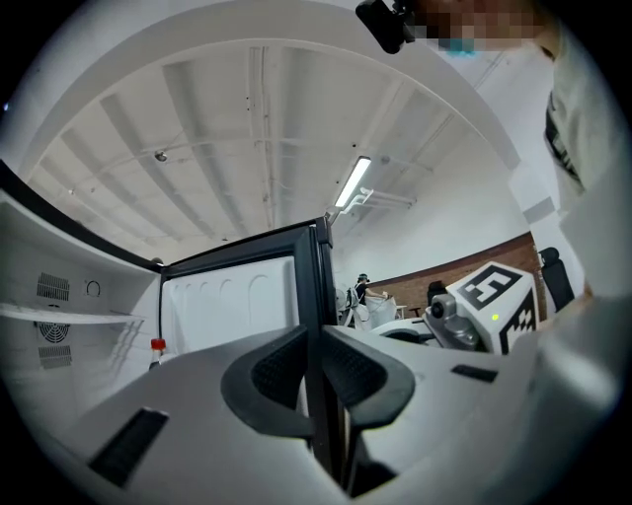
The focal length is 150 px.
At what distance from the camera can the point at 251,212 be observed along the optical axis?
164.94 inches

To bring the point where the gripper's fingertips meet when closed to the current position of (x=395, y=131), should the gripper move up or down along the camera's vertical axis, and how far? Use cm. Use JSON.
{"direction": "up", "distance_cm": 196.2}

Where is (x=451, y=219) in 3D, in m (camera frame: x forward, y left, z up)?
(2.081, -2.416, 0.595)

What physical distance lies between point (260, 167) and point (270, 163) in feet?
1.052

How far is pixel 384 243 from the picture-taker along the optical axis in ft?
13.041

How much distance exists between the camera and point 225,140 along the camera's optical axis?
1.954 m

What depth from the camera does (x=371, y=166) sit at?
2.483 meters

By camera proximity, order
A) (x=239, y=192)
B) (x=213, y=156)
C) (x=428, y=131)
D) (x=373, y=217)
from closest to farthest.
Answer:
(x=428, y=131) < (x=213, y=156) < (x=239, y=192) < (x=373, y=217)

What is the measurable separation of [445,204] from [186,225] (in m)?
7.111

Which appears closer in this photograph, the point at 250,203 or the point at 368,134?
the point at 368,134

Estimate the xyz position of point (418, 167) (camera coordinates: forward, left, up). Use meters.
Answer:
(2.275, -1.941, 1.628)

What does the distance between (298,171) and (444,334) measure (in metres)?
3.200

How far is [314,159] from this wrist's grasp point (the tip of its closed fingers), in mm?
2990

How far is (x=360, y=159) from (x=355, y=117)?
69.8 centimetres

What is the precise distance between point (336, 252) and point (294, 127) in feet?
16.905

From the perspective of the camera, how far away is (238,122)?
5.671 ft

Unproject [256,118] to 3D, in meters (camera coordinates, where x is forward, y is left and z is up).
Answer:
(1.584, 0.828, 1.875)

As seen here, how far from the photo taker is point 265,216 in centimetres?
444.3

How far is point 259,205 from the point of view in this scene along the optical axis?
388.4 centimetres

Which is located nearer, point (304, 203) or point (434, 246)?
point (434, 246)

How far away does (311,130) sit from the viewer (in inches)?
77.32

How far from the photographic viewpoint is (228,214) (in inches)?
153.48

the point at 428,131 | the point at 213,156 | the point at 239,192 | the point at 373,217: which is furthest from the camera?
the point at 373,217

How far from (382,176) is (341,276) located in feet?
14.818

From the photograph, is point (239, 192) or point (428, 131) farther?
point (239, 192)

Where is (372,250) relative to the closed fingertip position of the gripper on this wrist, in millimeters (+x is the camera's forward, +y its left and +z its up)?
(4400, -1782, 141)

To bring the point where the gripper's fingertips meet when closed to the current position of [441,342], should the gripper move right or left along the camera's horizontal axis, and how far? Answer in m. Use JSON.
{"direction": "right", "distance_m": 0.108}
